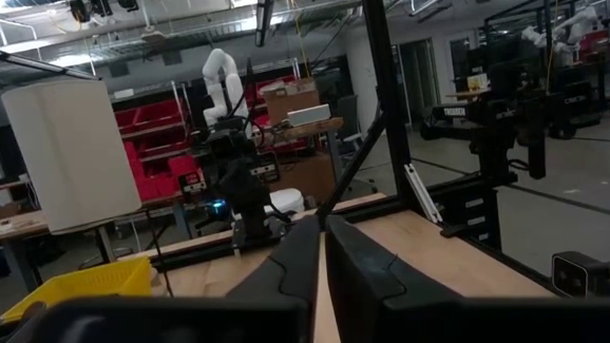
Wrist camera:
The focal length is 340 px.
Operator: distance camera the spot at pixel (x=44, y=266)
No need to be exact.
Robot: approx. 11 ft
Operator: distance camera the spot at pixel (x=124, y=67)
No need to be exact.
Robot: approx. 14 ft
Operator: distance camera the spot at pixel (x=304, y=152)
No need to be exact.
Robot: approx. 9 ft
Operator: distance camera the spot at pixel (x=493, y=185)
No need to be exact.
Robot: approx. 3 ft
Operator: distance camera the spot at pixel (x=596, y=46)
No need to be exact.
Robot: approx. 12 ft
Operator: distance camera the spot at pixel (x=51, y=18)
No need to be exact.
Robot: approx. 12 ft
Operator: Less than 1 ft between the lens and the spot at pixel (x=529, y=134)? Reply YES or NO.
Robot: NO
